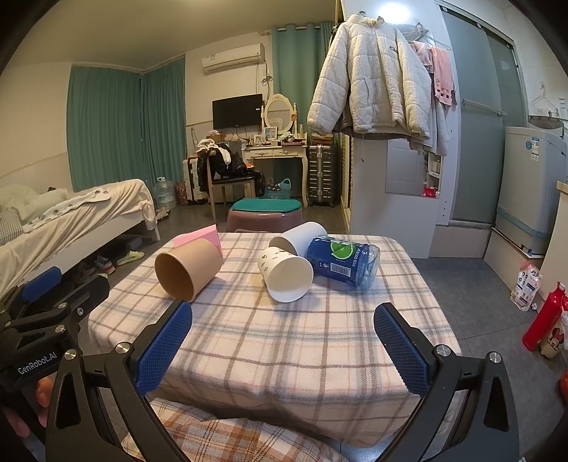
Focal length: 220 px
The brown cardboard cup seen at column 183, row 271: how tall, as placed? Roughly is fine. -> I'd say 3 in.
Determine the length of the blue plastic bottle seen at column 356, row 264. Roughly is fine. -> 5 in end to end.
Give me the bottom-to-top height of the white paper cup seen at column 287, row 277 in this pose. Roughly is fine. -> It's 3 in tall.
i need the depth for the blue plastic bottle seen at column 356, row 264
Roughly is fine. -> The camera is 12 in from the blue plastic bottle seen at column 356, row 264.
